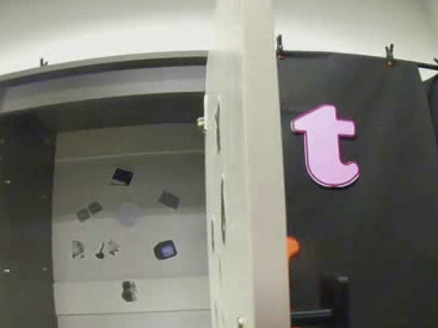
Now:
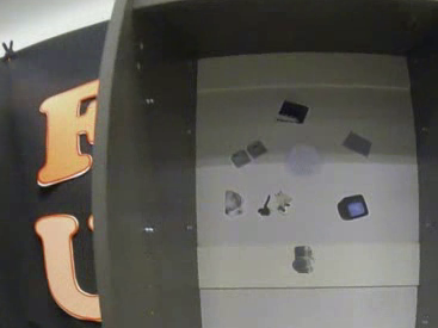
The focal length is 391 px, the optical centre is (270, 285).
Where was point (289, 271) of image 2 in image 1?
[120, 300]
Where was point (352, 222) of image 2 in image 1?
[165, 261]
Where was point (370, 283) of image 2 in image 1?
[179, 308]
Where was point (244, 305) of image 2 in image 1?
[88, 327]
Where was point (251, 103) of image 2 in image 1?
[92, 170]
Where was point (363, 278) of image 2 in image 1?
[173, 304]
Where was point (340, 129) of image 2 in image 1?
[157, 189]
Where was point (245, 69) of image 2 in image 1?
[91, 142]
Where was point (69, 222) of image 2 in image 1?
out of view
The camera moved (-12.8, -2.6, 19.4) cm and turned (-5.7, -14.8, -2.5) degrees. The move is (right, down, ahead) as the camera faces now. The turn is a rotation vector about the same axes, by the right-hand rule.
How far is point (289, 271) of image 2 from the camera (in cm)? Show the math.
Match in image 1: (120, 300)
Lens distortion: too large to triangulate
Estimated depth ≈ 58.2 cm
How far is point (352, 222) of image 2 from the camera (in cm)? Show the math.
Match in image 1: (165, 261)
Lens distortion: too large to triangulate
Estimated depth ≈ 56.6 cm
